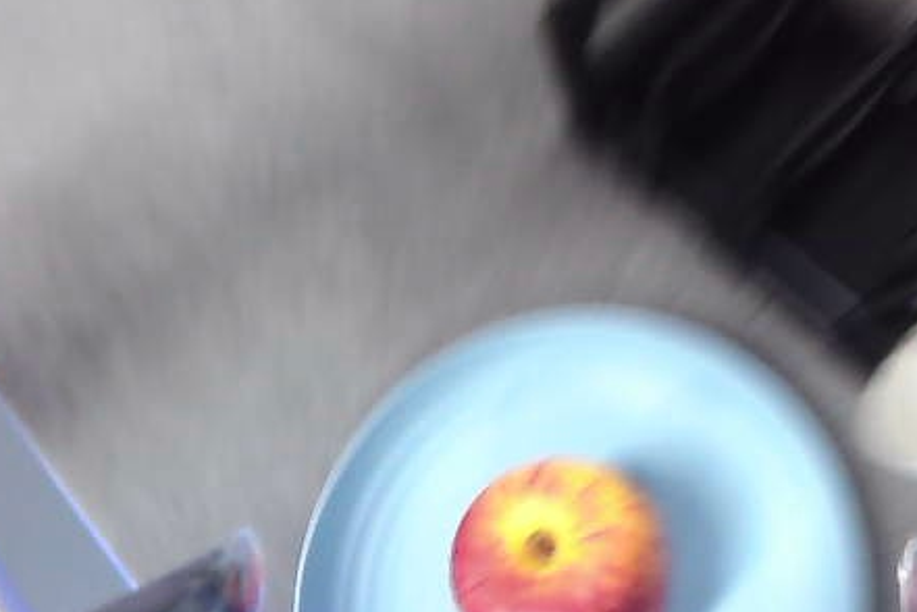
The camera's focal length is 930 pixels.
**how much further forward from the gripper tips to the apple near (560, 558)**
Looks like 5.1 in.

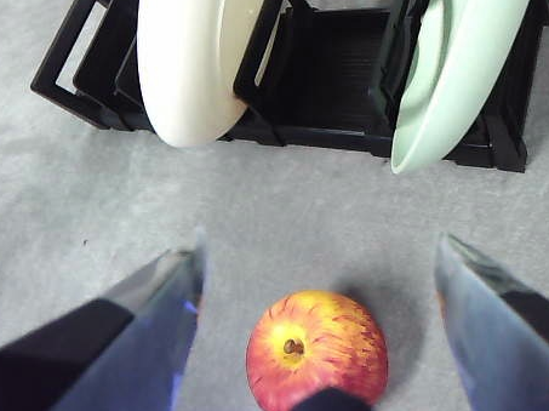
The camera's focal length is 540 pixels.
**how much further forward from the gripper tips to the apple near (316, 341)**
Looks like 4.1 in.

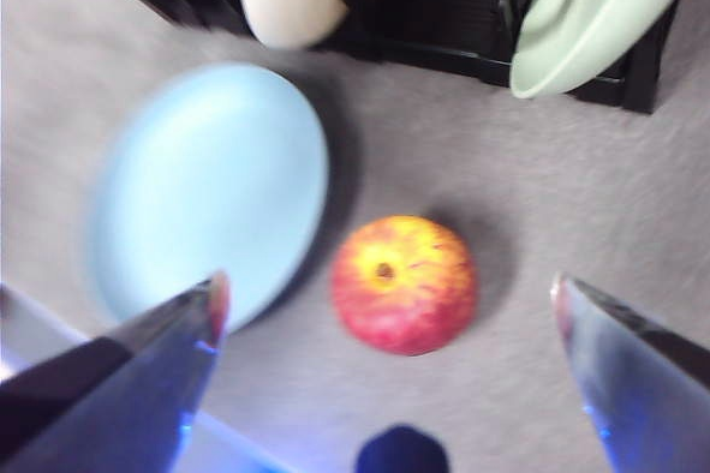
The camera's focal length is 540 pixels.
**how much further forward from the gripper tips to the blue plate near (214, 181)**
Looks like 10.1 in.

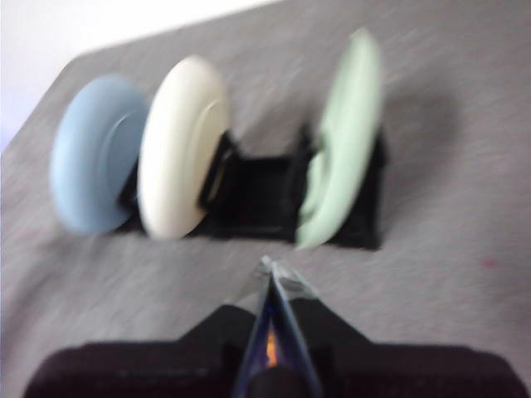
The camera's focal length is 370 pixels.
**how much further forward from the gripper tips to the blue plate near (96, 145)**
Looks like 11.2 in.

